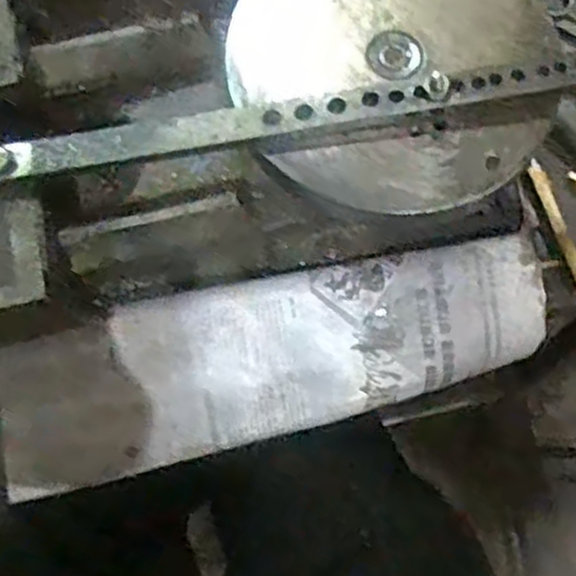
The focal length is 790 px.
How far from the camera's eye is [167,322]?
53.0cm

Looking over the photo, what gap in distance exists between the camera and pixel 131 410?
1.811 feet

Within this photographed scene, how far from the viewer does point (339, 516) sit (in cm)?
54.2

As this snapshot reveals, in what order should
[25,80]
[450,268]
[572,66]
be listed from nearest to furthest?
[572,66]
[25,80]
[450,268]

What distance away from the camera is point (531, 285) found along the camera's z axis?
0.525 metres

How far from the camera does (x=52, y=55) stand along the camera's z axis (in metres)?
0.477

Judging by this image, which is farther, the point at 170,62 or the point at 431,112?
the point at 170,62

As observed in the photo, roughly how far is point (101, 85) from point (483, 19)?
0.771 ft

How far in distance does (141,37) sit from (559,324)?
2.141ft

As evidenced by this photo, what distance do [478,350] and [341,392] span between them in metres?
0.098

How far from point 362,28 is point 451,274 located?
17.1 centimetres

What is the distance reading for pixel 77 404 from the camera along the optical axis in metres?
0.544

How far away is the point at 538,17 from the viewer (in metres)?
0.453

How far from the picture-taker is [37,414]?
0.538 metres

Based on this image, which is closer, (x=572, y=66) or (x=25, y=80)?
(x=572, y=66)

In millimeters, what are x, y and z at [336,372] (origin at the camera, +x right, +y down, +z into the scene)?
(33, 57, 538)

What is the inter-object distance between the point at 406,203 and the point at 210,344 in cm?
17.6

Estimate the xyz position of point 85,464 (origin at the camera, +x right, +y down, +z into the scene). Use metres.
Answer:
(-0.136, 0.119, 0.554)

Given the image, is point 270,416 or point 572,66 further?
point 270,416

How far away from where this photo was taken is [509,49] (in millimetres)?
450

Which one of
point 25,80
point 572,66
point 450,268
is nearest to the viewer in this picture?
point 572,66

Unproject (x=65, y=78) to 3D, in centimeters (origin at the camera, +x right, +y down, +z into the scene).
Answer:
(-13.3, -12.7, 48.7)

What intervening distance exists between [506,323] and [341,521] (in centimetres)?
17.4
